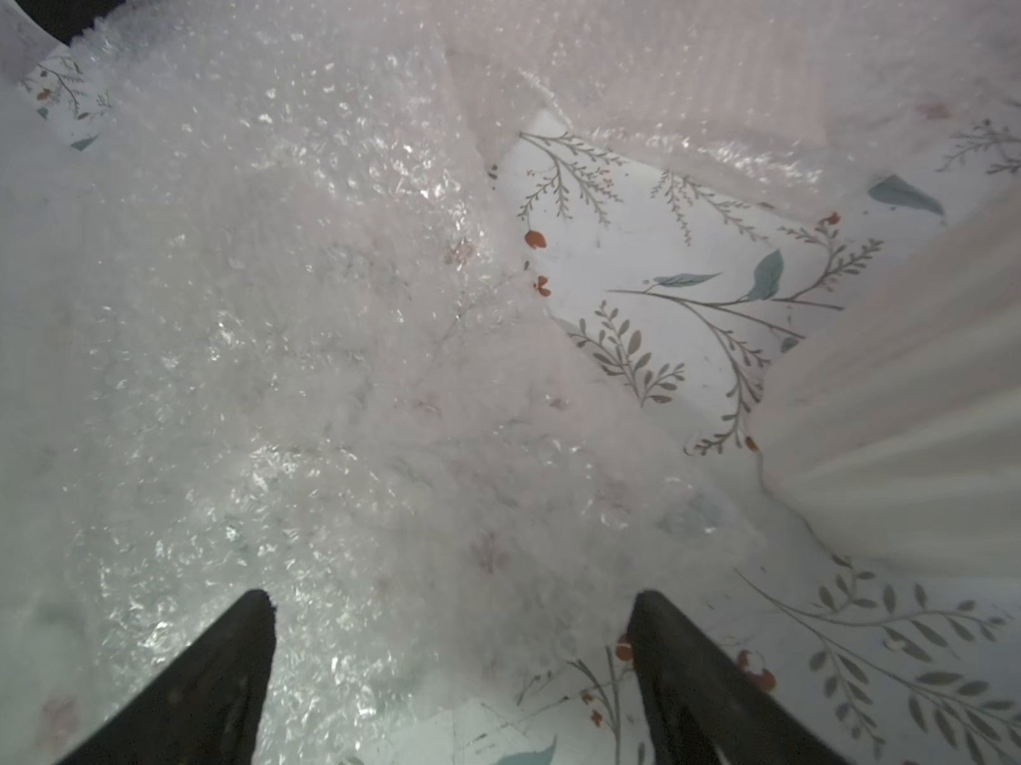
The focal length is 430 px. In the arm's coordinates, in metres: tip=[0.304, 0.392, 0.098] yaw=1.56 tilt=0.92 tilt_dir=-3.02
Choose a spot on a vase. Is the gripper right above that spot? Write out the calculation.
Vase: pixel (940, 398)
Where the gripper would land: (490, 609)
Error right in the picture ≈ 0.116 m
Error up in the picture ≈ 0.044 m
Picture right, in the arm's axes = (cos(yaw), sin(yaw)) = (cos(1.56), sin(1.56)) = (0.011, 1.000)
Picture up, in the arm's axes = (-sin(yaw), cos(yaw)) = (-1.000, 0.011)
Move = error right × picture right + error up × picture up = 0.116 × (0.011, 1.000) + 0.044 × (-1.000, 0.011) = (-0.043, 0.116) m
Goal = tip + move = (0.304, 0.392) + (-0.043, 0.116) = (0.261, 0.508) m
Length of the move = √((-0.043)² + 0.116²) = 0.124 m
Lined up (within 0.02 m)? 0.124 ≥ 0.02, so no
